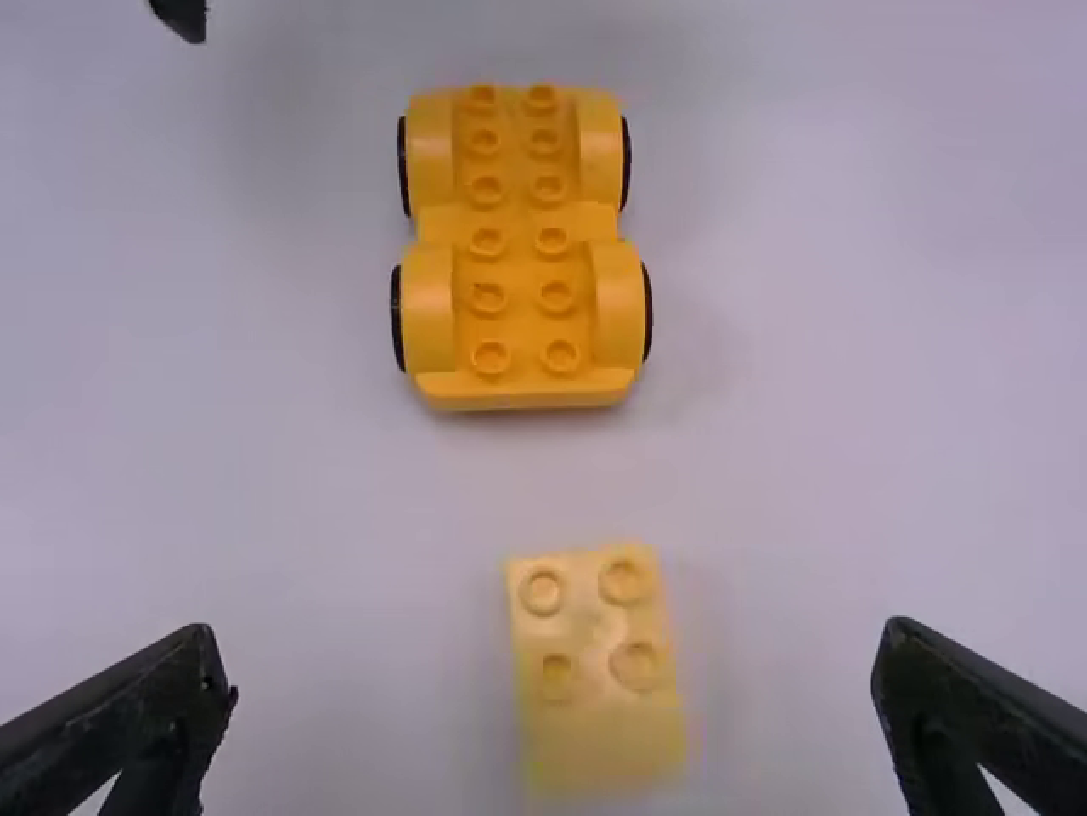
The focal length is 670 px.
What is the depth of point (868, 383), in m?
0.180
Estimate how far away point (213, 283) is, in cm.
18.1
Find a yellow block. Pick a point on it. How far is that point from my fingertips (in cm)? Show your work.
Where the fingertips would meet: at (550, 660), depth ~ 9.5 cm
Yellow block: at (598, 682), depth ~ 12.9 cm
Ahead = object depth - fingertip depth = 12.9 - 9.5 = 3.4 cm
Right of the fingertips ~ 1.0 cm
Down from the fingertips ~ 1.7 cm
Straight-line distance = sqrt(ahead**2 + right**2 + down**2) = sqrt(3.4**2 + 1.0**2 + 1.7**2) = 3.9 cm
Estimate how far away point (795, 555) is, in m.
0.161
